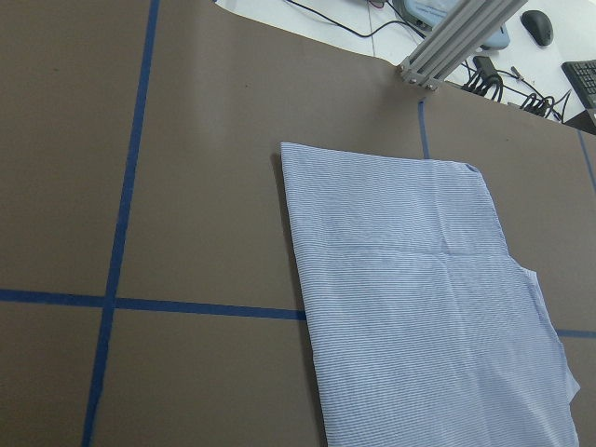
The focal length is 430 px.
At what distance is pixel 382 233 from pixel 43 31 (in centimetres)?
44.1

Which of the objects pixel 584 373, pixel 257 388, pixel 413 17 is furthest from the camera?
pixel 413 17

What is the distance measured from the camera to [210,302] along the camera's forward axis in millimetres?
425

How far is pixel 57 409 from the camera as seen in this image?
0.342m

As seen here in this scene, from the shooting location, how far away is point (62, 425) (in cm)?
34.0

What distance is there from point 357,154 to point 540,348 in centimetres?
35.7

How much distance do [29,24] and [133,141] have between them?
0.543 ft

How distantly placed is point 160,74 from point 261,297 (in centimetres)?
28.0

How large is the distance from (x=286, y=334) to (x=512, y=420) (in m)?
0.304

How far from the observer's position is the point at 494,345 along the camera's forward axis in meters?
0.546

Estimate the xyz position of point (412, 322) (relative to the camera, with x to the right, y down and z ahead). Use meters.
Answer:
(0.133, 0.113, 0.508)

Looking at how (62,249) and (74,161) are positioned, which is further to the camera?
(74,161)

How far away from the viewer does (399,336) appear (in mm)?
494

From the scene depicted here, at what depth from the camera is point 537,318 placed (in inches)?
23.32

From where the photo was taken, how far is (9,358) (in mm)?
342

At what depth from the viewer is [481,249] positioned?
0.603 metres

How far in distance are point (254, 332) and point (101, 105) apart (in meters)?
0.284

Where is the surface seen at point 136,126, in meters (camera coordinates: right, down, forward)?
(-0.172, -0.106, 0.460)

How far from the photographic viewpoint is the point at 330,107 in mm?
589

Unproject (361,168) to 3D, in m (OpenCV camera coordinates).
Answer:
(0.083, -0.076, 0.569)

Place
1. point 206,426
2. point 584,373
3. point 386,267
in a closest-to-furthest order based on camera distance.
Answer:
1. point 206,426
2. point 386,267
3. point 584,373

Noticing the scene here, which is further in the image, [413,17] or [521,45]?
[521,45]

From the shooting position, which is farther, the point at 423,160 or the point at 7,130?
the point at 423,160
